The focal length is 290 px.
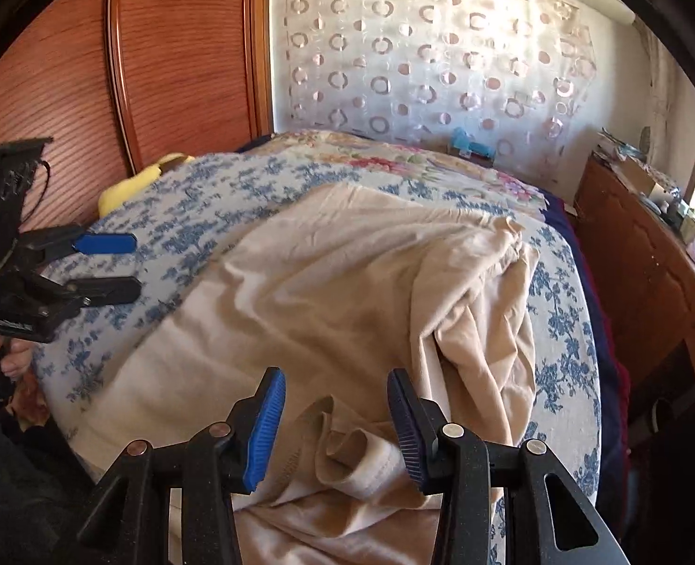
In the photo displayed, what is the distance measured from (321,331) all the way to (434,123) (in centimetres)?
200.3

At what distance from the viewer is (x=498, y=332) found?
158 millimetres

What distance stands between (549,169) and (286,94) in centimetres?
199.2

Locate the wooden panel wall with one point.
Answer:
(80,77)

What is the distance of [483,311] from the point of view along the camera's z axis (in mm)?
163

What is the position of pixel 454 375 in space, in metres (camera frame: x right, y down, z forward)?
(0.055, 0.046, 0.137)

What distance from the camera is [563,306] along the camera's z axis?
0.209m

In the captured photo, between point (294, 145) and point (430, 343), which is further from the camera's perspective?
point (294, 145)

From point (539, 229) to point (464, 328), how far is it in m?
0.258

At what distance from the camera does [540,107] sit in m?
1.307

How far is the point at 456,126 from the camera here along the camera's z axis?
167.3cm

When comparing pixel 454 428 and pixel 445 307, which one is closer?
pixel 454 428

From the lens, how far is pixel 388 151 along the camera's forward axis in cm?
121.5

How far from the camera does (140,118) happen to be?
66.6 centimetres

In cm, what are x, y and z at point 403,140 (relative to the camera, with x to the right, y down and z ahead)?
(40.2, -100.7, 187.3)

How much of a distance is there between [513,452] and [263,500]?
0.350ft

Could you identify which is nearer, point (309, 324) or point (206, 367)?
point (206, 367)

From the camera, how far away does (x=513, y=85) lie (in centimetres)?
131.7
